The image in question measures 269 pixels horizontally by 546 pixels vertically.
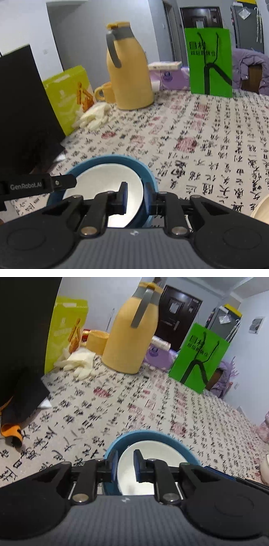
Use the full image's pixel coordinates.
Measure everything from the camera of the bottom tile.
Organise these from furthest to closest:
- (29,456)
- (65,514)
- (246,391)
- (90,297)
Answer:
(90,297)
(246,391)
(29,456)
(65,514)

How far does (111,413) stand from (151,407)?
4.92 inches

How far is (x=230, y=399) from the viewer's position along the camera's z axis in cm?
187.0

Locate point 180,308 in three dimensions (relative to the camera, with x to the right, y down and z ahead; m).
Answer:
(1.477, -3.188, 3.884)

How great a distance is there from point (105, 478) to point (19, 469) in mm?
167

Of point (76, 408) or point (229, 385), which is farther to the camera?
point (229, 385)

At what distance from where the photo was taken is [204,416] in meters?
0.519

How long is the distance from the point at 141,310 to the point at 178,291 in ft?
16.084

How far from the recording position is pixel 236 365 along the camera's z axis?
2.028 meters

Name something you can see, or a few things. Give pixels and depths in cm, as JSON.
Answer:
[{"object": "calligraphy-print tablecloth", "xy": [127, 405], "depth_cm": 38.4}]

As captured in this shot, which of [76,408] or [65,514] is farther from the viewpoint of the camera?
[76,408]

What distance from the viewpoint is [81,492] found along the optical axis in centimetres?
6.1

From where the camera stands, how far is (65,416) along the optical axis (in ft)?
0.916

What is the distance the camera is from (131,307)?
396 mm

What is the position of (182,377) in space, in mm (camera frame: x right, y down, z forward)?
(218, -152, 665)

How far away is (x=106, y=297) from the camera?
2.289m

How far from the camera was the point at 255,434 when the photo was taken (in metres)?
0.655

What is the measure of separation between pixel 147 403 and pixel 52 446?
279 millimetres
